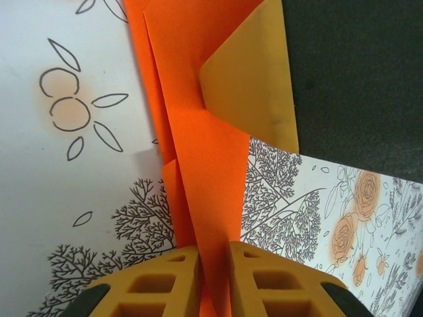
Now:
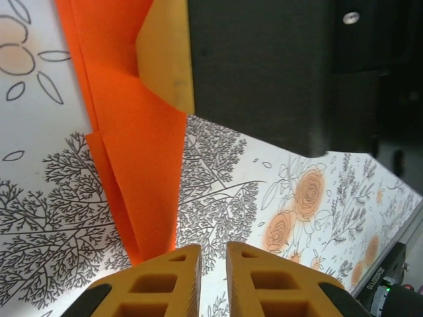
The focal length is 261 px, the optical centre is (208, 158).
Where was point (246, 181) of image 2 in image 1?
[308, 191]
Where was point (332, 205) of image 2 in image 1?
[389, 197]
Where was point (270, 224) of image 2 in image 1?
[334, 231]
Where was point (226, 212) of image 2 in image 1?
[292, 229]
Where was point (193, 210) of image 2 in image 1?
[262, 234]
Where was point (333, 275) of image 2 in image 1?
[398, 270]
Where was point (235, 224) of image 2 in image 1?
[302, 239]
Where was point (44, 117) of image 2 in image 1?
[107, 170]
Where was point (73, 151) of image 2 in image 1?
[139, 200]
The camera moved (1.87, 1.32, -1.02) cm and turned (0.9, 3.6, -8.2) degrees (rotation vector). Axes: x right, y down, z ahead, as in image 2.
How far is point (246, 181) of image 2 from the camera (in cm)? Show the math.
Same point in image 1: (308, 191)
Lens distortion: small
With the camera's turn undone = (308, 191) rotated by (-0.9, -3.6, 8.2) degrees = (284, 207)
Parallax in x = 284 - 246 = 38 px
Pixels from centre = 284 - 208 = 76 px
Depth = (focal length * move right - pixels from centre * move ahead) / parallax = (261 * 1.87 - 76 * (-1.02)) / 38 = (488.07 - (-77.52)) / 38 = 565.59 / 38 = 14.9 cm
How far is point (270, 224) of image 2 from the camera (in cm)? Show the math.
Same point in image 1: (334, 231)
Lens distortion: small
With the camera's turn undone = (334, 231) rotated by (-0.9, -3.6, 8.2) degrees = (303, 249)
Parallax in x = 303 - 270 = 33 px
Pixels from centre = 303 - 208 = 95 px
Depth = (focal length * move right - pixels from centre * move ahead) / parallax = (261 * 1.87 - 95 * (-1.02)) / 33 = (488.07 - (-96.9)) / 33 = 584.97 / 33 = 17.7 cm
